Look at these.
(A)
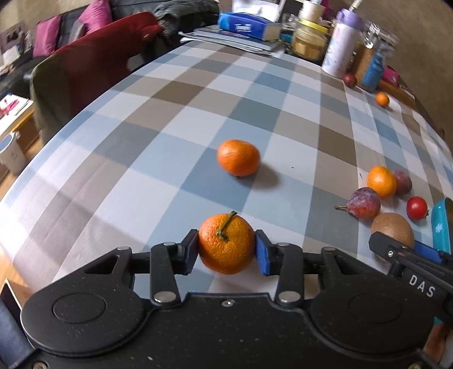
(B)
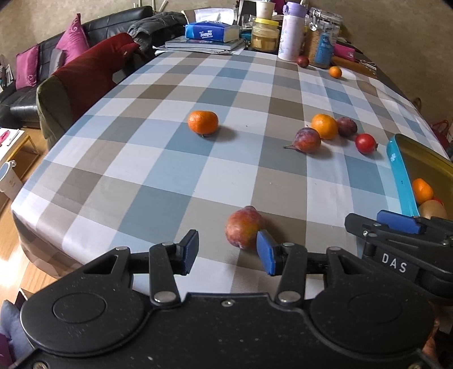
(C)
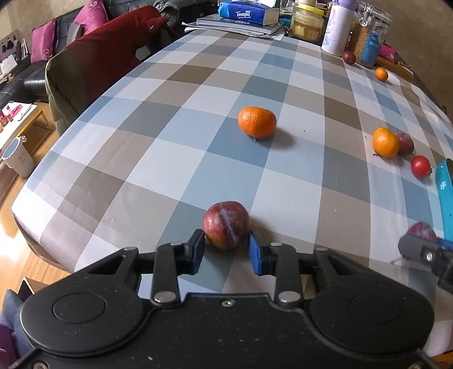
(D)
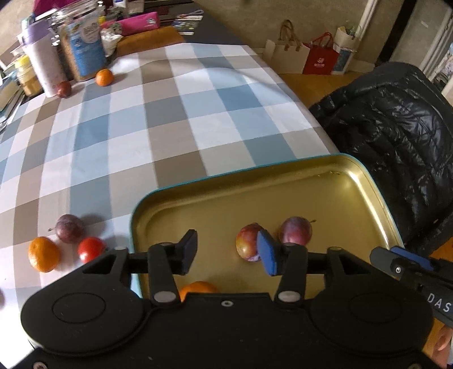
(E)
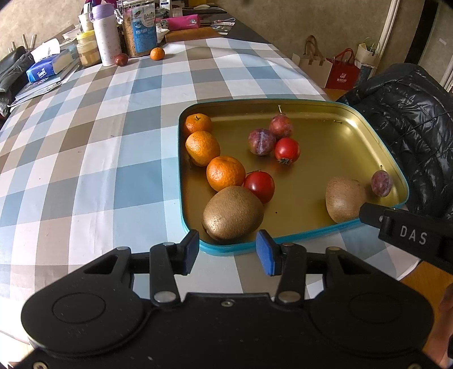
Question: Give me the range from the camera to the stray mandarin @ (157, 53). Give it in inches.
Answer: 17.4 inches.

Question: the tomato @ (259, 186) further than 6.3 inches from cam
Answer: Yes.

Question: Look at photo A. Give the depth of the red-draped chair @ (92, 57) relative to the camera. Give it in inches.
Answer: 12.2 inches.

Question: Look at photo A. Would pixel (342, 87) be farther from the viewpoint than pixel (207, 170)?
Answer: Yes.

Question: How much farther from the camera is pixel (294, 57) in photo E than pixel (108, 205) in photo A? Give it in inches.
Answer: 56.7 inches.

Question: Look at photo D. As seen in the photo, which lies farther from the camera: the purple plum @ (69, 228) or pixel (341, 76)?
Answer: Pixel (341, 76).

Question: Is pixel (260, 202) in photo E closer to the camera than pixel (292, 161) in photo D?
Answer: Yes.

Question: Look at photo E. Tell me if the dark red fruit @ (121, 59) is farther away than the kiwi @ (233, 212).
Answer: Yes.

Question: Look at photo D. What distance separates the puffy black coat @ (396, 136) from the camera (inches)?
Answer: 19.4 inches.

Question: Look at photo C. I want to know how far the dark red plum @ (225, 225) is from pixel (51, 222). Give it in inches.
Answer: 7.7 inches.

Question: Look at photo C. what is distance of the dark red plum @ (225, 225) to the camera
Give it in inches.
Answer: 5.6 inches.

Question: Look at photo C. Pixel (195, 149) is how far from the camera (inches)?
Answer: 9.0 inches.

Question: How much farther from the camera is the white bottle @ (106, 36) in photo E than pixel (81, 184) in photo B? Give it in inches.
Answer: 6.1 inches.

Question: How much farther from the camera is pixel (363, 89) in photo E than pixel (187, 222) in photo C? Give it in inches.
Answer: 19.1 inches.

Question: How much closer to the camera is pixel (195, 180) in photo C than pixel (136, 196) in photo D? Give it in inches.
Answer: 1.4 inches.

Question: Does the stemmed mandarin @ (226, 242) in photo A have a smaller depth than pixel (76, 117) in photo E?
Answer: Yes.

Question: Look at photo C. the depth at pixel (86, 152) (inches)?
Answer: 8.7 inches.

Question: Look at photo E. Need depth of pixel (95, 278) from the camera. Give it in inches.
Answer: 2.4 inches.

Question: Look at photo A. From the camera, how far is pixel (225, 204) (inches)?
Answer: 7.9 inches.

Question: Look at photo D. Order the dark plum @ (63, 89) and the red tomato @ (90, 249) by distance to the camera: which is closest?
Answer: The red tomato.

